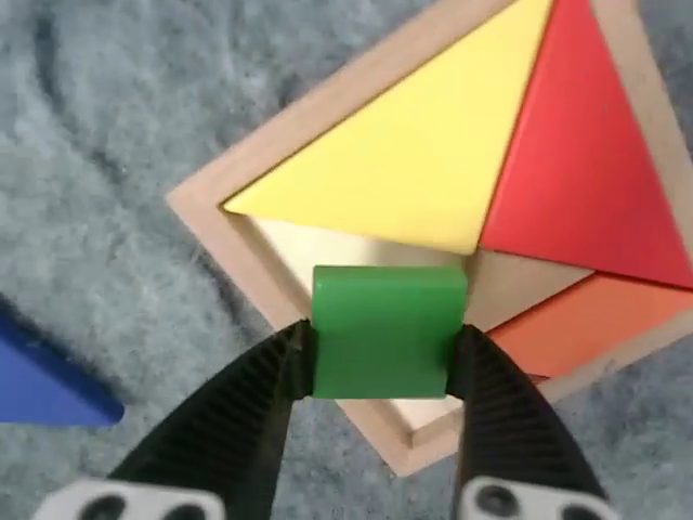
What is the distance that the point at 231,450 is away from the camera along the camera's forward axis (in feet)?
0.279

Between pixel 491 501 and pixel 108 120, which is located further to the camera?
pixel 108 120

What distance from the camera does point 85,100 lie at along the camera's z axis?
5.05 inches

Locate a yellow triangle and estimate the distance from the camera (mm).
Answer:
(412,163), 128 mm

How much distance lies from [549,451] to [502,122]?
0.078 m

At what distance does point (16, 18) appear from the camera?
0.393ft

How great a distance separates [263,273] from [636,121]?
0.106 meters

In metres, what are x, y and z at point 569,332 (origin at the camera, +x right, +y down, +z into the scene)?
(0.070, 0.024, 0.151)

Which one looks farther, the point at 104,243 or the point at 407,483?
the point at 407,483

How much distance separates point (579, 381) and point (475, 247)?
0.062 meters

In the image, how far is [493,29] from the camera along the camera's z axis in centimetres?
11.6

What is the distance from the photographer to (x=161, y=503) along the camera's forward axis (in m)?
0.071

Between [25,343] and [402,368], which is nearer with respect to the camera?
[402,368]

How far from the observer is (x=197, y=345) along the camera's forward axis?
156 millimetres

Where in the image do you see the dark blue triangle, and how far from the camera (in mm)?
[43, 385], 149 mm

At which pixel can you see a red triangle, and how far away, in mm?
(574, 163), 129 mm

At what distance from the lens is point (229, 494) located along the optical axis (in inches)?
3.02

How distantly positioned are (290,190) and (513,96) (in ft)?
0.199

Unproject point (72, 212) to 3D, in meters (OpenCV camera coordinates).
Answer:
(-0.075, -0.012, 0.139)

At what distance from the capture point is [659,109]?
12.5 cm

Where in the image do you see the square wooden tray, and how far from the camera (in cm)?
[196,203], 13.2 cm
